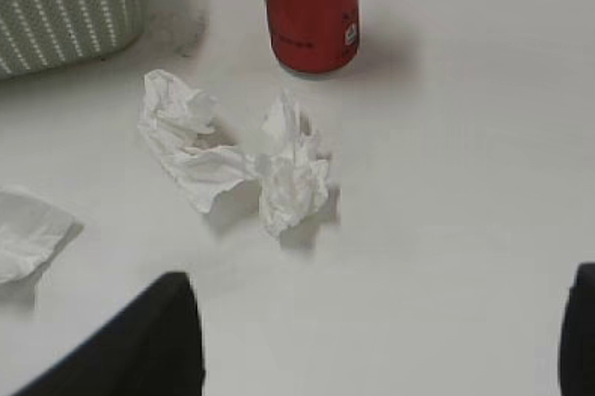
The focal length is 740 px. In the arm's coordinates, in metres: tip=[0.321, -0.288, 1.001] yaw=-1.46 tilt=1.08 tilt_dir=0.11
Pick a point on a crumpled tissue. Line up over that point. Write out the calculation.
Crumpled tissue: pixel (0, 234)
Going straight down, the gripper lands: below the picture
Error right in the picture ≈ -0.192 m
Error up in the picture ≈ 0.161 m
Picture right, in the arm's axes = (cos(yaw), sin(yaw)) = (cos(-1.46), sin(-1.46)) = (0.111, -0.994)
Picture up, in the arm's axes = (-sin(yaw), cos(yaw)) = (0.994, 0.111)
Move = error right × picture right + error up × picture up = -0.192 × (0.111, -0.994) + 0.161 × (0.994, 0.111) = (0.139, 0.209) m
Goal = tip + move = (0.321, -0.288) + (0.139, 0.209) = (0.460, -0.079) m
Distance to move = √(0.139² + 0.209²) = 0.251 m
Lined up before the move (within 0.02 m)? 0.251 ≥ 0.02, so no
